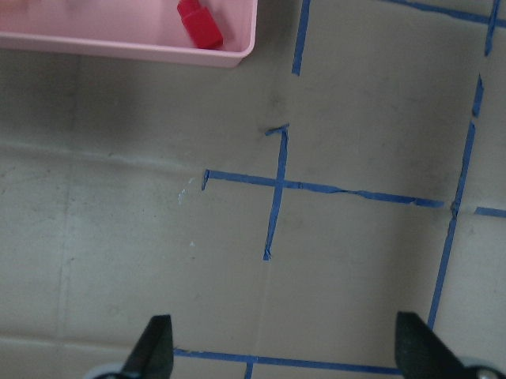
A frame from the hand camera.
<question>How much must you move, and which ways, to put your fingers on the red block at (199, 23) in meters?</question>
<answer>It's 0.072m left, 0.210m up and 0.263m forward.</answer>
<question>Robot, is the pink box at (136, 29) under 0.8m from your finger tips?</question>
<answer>yes</answer>
